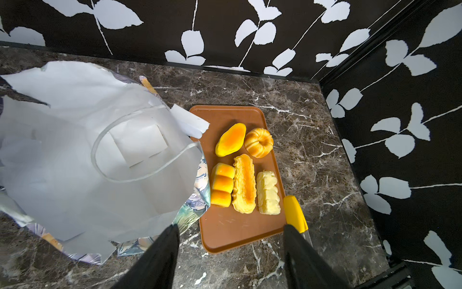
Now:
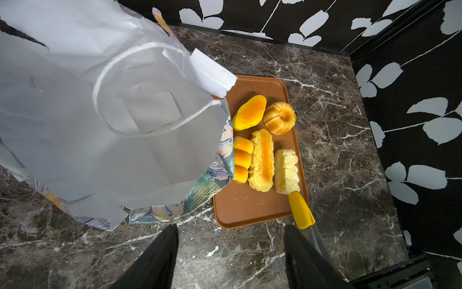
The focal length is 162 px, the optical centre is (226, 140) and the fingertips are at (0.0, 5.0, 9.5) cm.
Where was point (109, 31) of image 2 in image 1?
[102, 88]
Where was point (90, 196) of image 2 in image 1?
[81, 235]
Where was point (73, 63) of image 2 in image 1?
[69, 114]
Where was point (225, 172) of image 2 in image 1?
[202, 202]
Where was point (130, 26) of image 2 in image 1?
[121, 83]
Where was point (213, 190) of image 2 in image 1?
[192, 219]
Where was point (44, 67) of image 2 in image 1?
[44, 121]
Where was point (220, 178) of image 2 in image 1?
[198, 208]
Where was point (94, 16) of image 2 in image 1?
[91, 79]
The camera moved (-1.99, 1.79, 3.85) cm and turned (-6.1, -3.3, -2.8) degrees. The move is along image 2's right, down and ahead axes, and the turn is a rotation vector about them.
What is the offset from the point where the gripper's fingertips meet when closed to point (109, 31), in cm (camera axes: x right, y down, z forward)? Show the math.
Match in image 1: (102, 88)
Lens distortion: small, but non-square pixels can throw off triangulation
Depth ~ 18.0 cm
Right of the camera ~ -13.0 cm
Down from the camera ~ -11.3 cm
From the fingertips = (right, down, depth) - fingertips = (-13.0, -11.3, 18.0) - (0.0, 5.0, 9.5) = (-13.0, -16.3, 8.5) cm
Between the fingers? no
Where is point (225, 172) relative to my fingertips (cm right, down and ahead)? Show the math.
Match in image 1: (202, 202)
Lens distortion: small
Without the rotation = (202, 202) rotated by (6.1, 3.3, 2.8) degrees = (210, 182)
Disparity in x = 210 - 225 = -15 px
Pixels from centre = 210 - 226 = -16 px
Depth = (focal length * move right - pixels from centre * move ahead) / disparity = (162 * (-1.99) - (-16) * 3.85) / (-15) = (-322.38 - (-61.6)) / (-15) = -260.78 / (-15) = 17.4 cm
Right of the camera ~ -0.1 cm
Down from the camera ~ 3.2 cm
From the fingertips = (right, down, depth) - fingertips = (-0.1, 3.2, 17.4) - (0.0, 5.0, 9.5) = (-0.1, -1.8, 7.9) cm
Between the fingers? no
